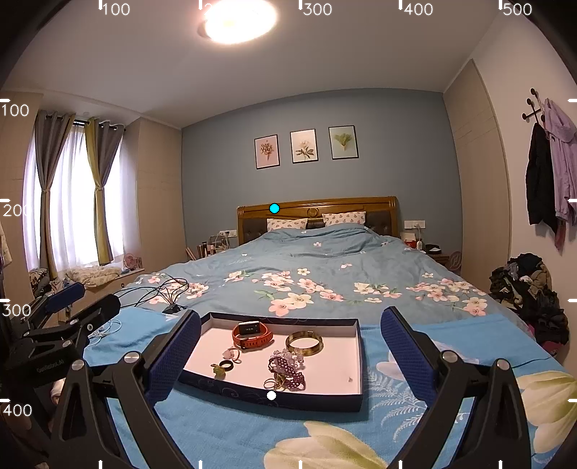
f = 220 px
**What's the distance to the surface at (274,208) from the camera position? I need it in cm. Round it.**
247 centimeters.

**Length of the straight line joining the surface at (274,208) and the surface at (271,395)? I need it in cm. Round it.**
235 centimeters.

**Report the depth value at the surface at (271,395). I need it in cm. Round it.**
21 centimeters.

